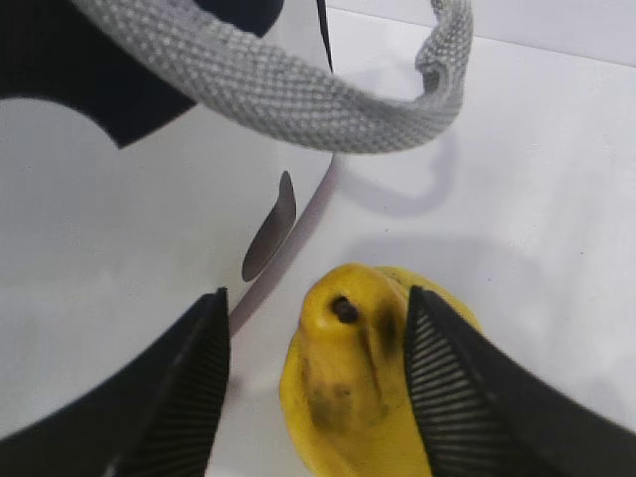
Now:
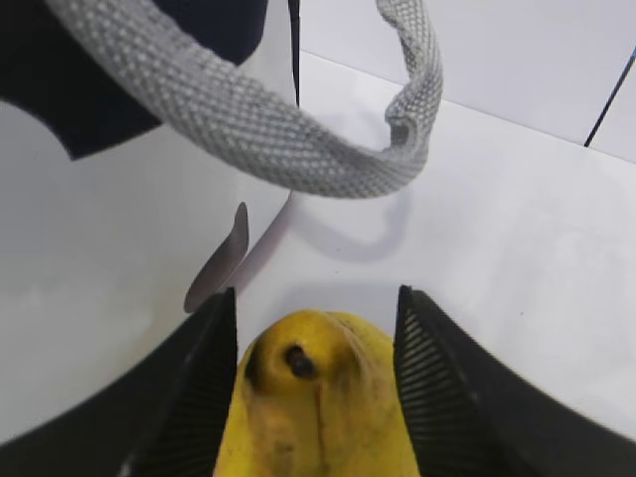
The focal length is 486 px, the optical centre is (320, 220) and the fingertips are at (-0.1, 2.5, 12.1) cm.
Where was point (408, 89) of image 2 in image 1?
[437, 33]
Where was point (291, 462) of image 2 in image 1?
[351, 405]
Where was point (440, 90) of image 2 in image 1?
[470, 29]
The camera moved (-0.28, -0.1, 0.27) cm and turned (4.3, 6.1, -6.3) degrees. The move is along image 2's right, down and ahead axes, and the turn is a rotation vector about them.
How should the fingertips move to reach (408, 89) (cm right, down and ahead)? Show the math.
Match in image 1: (437, 33)
Lens distortion: small, but there's too little parallax to triangulate reliably
Depth ≈ 13.2 cm
Right of the camera = (x - centre x) × depth / focal length = (408 - 320) × 13.2 / 486 = 2.4 cm
Down from the camera = (y - centre y) × depth / focal length = (89 - 220) × 13.2 / 486 = -3.6 cm
From the fingertips = (right, down, depth) - fingertips = (2.4, -3.6, 13.2) - (-0.1, 2.5, 12.1) = (2.5, -6.1, 1.1) cm
Between the fingers? no
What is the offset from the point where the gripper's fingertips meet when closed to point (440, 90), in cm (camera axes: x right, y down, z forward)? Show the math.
Match in image 1: (470, 29)
Lens distortion: small, but there's too little parallax to triangulate reliably
Depth ≈ 13.7 cm
Right of the camera = (x - centre x) × depth / focal length = (440 - 320) × 13.7 / 486 = 3.4 cm
Down from the camera = (y - centre y) × depth / focal length = (90 - 220) × 13.7 / 486 = -3.7 cm
From the fingertips = (right, down, depth) - fingertips = (3.4, -3.7, 13.7) - (-0.1, 2.5, 12.1) = (3.5, -6.2, 1.6) cm
Between the fingers? no
